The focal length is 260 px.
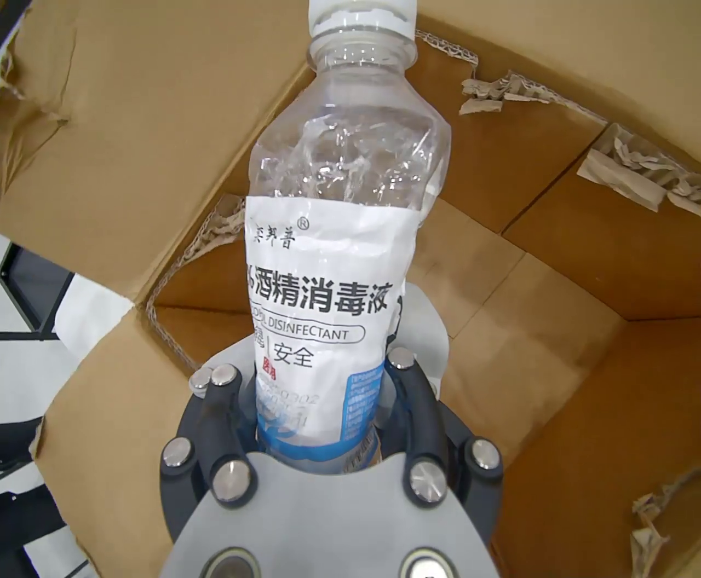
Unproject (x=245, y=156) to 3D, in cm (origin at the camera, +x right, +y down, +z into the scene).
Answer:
(-6.0, -8.0, 15.7)

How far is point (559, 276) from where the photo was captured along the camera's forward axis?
252 millimetres

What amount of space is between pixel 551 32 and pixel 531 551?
1.043 feet

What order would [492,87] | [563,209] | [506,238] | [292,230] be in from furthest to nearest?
1. [506,238]
2. [563,209]
3. [492,87]
4. [292,230]

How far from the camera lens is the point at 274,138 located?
67mm

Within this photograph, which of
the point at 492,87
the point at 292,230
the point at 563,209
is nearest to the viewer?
the point at 292,230

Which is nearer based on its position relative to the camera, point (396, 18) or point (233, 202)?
point (396, 18)

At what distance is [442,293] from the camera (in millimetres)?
274

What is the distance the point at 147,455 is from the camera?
137mm

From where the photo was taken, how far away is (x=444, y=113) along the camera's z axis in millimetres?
175

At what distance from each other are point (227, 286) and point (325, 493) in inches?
7.44

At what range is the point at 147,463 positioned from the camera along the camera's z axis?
0.136 metres

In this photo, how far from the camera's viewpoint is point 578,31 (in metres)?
0.111

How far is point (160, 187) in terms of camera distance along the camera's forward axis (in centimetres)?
15.1

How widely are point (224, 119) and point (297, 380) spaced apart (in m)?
0.156

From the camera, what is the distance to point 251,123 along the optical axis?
0.145m

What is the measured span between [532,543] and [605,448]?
8.6 cm

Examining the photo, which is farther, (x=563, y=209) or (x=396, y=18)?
(x=563, y=209)

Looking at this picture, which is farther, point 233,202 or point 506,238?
point 506,238

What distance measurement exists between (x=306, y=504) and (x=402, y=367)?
43 millimetres

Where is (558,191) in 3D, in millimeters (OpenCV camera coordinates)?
(144, -65, 169)

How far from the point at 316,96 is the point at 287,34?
119 millimetres

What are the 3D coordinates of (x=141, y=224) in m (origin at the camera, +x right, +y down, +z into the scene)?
(-0.121, -0.038, 0.152)
